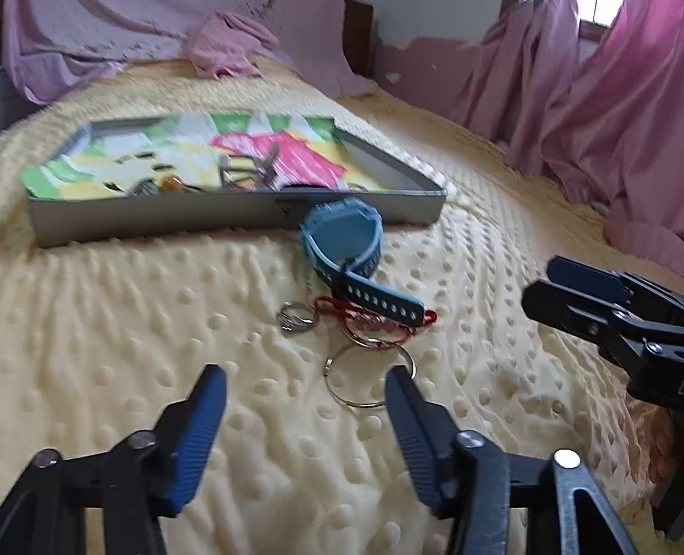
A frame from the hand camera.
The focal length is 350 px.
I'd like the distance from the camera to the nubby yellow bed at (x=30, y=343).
about 113 millimetres
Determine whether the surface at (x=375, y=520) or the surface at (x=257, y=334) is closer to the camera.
the surface at (x=375, y=520)
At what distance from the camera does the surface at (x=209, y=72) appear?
about 915 millimetres
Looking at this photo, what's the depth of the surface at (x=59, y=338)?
about 123 millimetres
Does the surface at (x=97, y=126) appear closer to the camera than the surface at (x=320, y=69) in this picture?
yep
